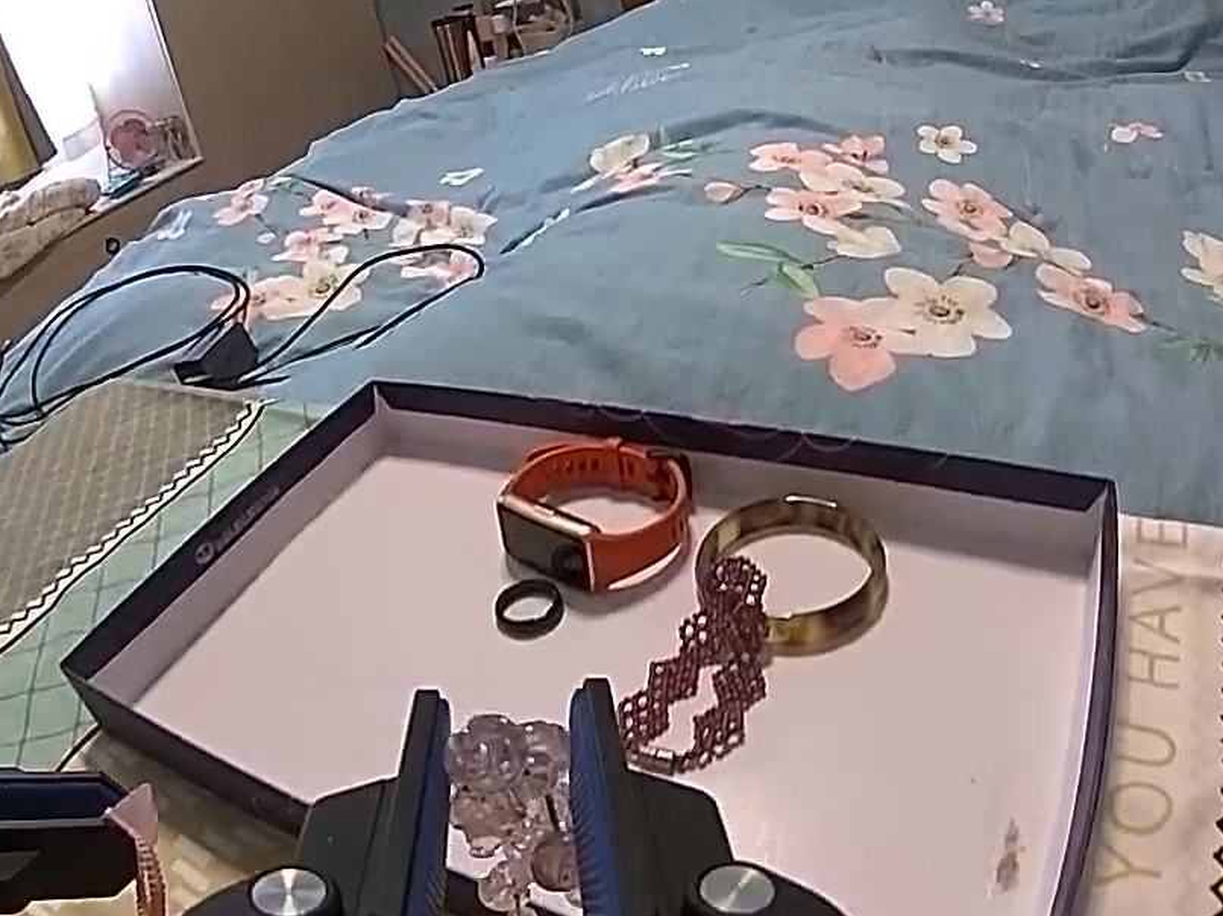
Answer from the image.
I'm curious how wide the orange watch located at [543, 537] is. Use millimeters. 64mm
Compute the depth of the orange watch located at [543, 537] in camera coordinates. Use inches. 12.2in
